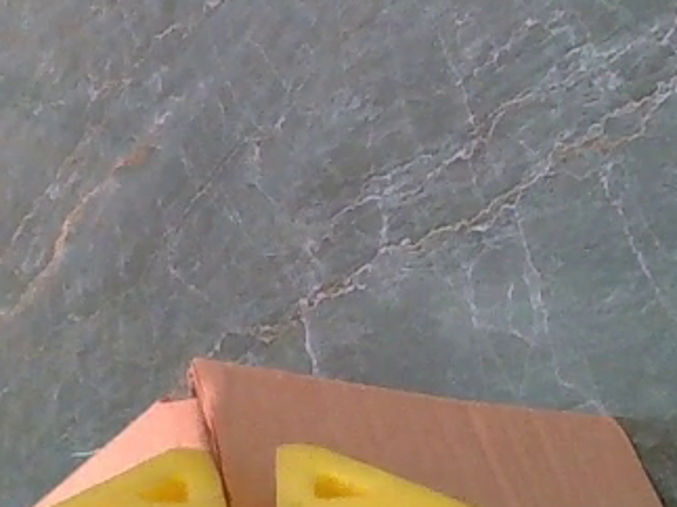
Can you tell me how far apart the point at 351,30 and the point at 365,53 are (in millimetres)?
11

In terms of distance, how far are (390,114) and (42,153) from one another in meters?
0.21

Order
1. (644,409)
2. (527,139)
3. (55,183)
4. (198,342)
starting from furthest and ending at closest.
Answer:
1. (55,183)
2. (198,342)
3. (527,139)
4. (644,409)

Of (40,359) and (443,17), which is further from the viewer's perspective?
(40,359)

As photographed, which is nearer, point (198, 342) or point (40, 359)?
point (198, 342)

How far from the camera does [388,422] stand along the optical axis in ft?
0.45

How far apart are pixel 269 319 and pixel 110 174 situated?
0.12m

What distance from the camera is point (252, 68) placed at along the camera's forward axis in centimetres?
27.1

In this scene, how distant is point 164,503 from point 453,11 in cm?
16.9

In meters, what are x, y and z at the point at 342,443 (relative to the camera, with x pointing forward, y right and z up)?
(0.128, 0.000, -0.028)

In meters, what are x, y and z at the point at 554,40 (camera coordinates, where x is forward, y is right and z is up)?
(0.192, 0.050, 0.050)

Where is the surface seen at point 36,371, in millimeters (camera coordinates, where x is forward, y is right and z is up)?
(338, -126, -50)

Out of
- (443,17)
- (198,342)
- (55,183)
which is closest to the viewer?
(443,17)

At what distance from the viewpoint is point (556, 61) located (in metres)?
0.19

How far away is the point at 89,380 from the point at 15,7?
0.24m

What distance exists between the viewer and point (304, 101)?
249 mm

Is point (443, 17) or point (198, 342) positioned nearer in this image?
point (443, 17)

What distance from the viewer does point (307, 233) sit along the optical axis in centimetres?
23.9

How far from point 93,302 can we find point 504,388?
184 mm

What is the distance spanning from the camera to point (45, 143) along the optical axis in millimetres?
375

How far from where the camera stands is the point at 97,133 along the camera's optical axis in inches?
13.35

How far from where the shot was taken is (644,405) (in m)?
0.17

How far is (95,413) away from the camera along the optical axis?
0.30m
